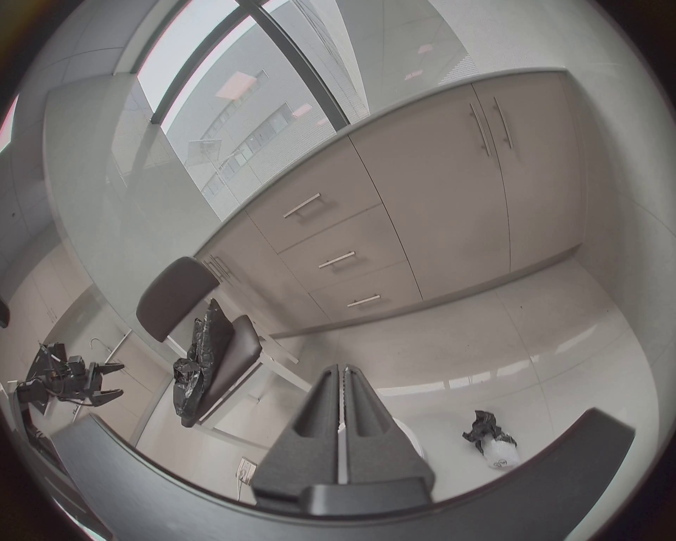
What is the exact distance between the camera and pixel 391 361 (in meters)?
0.692

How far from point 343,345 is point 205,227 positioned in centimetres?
130.4

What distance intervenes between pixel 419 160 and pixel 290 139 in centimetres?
78.4

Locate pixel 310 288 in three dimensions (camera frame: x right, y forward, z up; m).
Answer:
(-0.119, 0.792, -0.080)

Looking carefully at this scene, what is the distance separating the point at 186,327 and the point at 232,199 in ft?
3.012

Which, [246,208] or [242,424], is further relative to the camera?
[242,424]

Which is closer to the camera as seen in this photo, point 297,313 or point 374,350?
point 374,350

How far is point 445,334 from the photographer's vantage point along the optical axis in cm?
65.1

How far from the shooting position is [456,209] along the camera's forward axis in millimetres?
471

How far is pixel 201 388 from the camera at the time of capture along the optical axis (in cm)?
37.4

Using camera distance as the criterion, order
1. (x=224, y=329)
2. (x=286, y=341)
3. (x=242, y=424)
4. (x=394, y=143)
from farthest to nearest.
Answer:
(x=286, y=341)
(x=242, y=424)
(x=224, y=329)
(x=394, y=143)

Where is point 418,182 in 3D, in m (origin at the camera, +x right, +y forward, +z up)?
(0.227, 0.455, 0.246)

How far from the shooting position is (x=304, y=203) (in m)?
0.538

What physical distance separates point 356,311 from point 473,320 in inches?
19.89

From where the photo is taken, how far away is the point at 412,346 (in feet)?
2.290

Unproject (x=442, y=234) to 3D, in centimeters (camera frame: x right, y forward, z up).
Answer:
(33.4, 52.7, 11.7)

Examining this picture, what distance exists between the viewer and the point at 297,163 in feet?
1.597

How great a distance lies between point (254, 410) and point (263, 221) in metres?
0.981

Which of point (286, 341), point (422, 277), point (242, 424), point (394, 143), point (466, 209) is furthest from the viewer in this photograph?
point (286, 341)

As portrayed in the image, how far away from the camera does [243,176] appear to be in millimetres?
1026

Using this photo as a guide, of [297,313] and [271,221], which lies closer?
[271,221]

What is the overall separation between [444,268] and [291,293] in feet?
2.150

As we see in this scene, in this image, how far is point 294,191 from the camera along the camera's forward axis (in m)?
0.543
